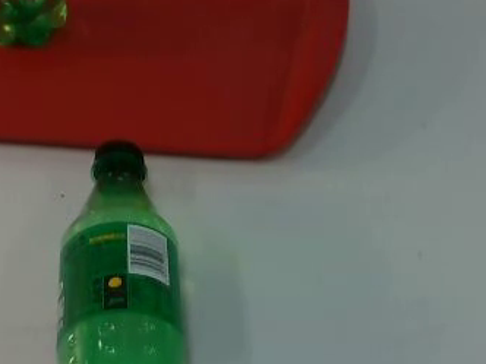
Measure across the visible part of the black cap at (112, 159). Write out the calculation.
Actual size ~ 2.8 cm
Endpoints: (94, 159), (144, 161)
Size in the image = sqrt((144 - 94)**2 + (161 - 159)**2) = 50 px
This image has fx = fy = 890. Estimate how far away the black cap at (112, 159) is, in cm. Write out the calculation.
Depth = focal length * actual size / size in the image = 890 * 2.8 / 50 = 49.8 cm
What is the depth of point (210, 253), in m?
0.525
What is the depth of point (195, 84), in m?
0.621
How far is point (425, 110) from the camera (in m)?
0.605
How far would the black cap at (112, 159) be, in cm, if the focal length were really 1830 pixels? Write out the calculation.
Depth = focal length * actual size / size in the image = 1830 * 2.8 / 50 = 102.5 cm
